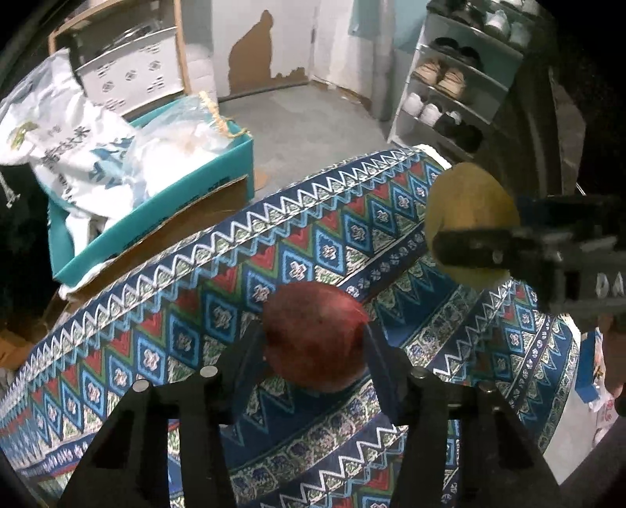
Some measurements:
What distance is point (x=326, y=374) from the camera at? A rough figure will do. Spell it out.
twelve centimetres
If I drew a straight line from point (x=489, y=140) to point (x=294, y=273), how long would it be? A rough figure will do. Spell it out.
sixty-nine centimetres
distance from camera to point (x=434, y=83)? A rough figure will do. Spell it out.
sixty-three centimetres
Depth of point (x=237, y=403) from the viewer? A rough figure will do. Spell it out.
seven centimetres
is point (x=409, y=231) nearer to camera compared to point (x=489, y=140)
yes
